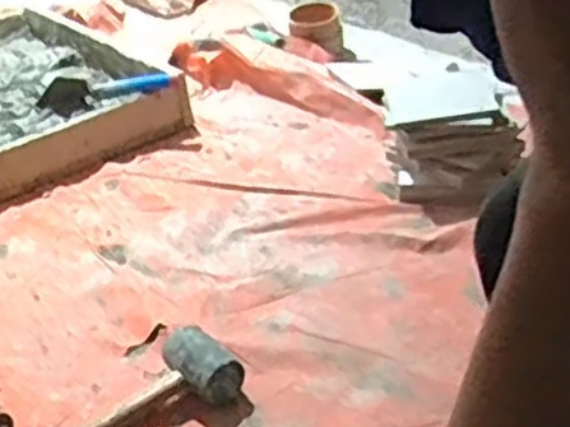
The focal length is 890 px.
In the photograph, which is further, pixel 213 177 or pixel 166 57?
pixel 166 57

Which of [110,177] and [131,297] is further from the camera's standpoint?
[110,177]

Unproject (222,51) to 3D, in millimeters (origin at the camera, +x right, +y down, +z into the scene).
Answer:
(-131, -338, 1865)

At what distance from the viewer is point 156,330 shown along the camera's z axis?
3.752 feet

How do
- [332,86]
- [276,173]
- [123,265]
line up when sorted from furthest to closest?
[332,86] → [276,173] → [123,265]

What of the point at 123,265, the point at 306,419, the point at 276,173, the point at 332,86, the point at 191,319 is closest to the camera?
the point at 306,419

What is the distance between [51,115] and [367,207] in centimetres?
63.6

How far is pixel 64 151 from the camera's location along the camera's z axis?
5.169 feet

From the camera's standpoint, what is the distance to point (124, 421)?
3.320 ft

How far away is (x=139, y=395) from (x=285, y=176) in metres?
0.60

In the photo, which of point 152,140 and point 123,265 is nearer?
point 123,265

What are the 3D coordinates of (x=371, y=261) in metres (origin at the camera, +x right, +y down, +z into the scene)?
(0.124, 0.070, 1.279)

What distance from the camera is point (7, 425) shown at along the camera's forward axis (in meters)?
1.02

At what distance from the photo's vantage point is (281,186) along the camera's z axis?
1505mm

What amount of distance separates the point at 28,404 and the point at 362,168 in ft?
2.34

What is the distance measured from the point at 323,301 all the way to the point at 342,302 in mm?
26

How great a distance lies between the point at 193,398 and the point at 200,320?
0.589 ft

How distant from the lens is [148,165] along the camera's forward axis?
1591 mm

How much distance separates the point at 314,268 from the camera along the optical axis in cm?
127.9

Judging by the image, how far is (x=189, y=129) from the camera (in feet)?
5.55

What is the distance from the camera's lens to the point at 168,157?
161.2 cm

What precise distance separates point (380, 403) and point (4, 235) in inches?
28.43

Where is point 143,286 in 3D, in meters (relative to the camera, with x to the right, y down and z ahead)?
(-0.201, 0.103, 1.253)
